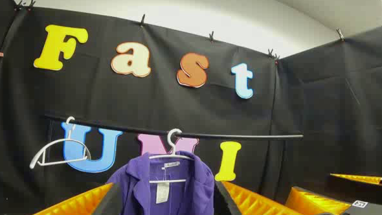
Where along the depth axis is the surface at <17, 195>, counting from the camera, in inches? 31 inches
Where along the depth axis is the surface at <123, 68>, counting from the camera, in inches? 45 inches
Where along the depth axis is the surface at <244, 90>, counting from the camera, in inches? 55 inches
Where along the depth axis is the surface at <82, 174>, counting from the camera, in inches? 38 inches
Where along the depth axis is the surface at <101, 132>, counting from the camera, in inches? 40 inches
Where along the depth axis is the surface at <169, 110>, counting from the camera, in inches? 47 inches
